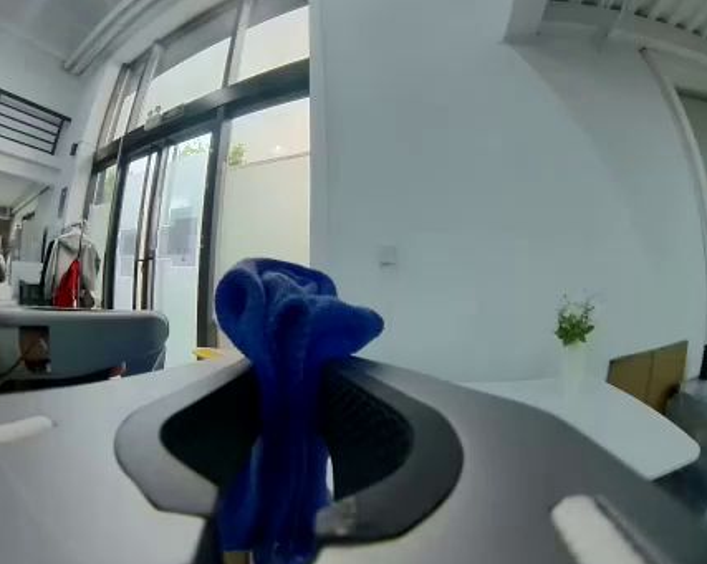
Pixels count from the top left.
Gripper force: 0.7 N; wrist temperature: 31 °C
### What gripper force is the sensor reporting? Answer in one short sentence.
The gripper force is 0.7 N.

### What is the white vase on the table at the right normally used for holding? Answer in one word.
Flowers

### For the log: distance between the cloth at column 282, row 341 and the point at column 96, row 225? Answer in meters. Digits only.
3.69

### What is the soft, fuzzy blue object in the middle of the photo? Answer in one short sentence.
It is a blue cloth.

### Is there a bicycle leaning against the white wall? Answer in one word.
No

